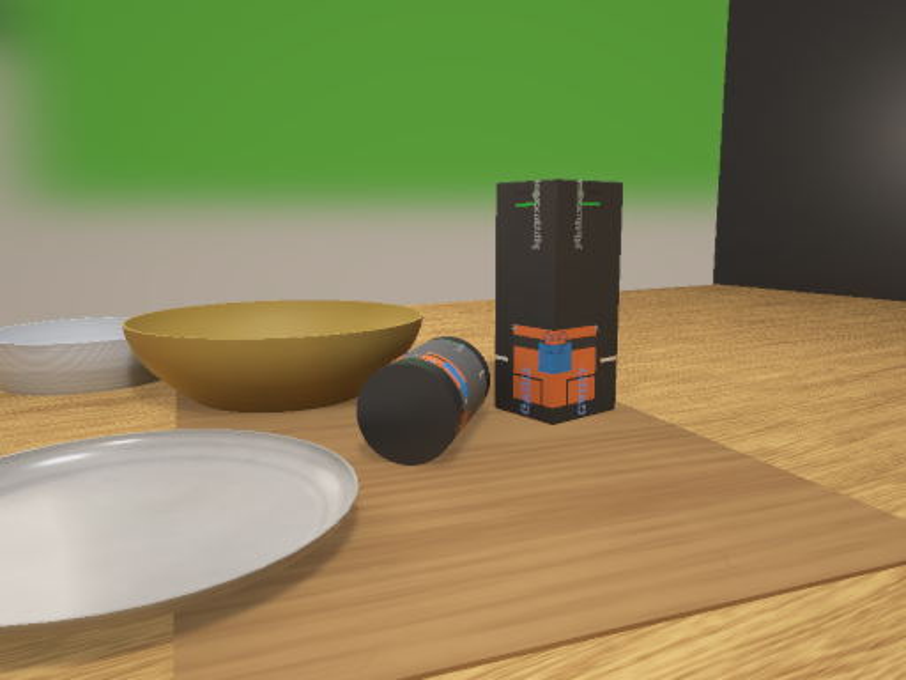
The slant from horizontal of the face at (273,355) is 72 deg.
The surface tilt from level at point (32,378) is 74 deg.
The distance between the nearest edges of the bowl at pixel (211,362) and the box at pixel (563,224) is 0.058 metres.
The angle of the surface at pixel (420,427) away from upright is 0 deg.
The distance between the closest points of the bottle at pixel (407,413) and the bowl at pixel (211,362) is 0.022 metres.
